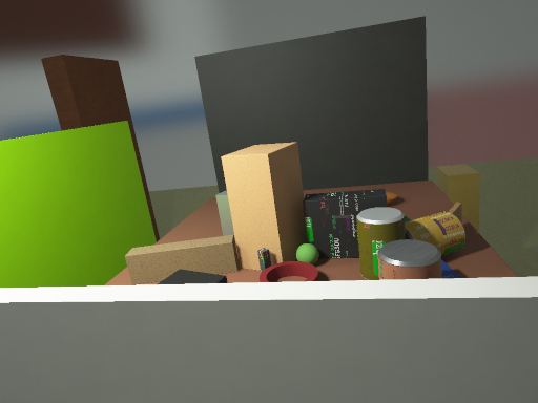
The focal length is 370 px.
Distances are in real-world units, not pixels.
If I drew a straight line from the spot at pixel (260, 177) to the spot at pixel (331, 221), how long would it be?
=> approximately 16 cm
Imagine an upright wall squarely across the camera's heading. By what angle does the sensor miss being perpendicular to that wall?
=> approximately 74 degrees
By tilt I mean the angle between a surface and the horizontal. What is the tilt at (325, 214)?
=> approximately 90 degrees
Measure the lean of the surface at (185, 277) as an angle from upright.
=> approximately 90 degrees
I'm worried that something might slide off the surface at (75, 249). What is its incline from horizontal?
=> approximately 90 degrees
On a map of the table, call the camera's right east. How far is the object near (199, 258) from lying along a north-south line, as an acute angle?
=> approximately 88 degrees
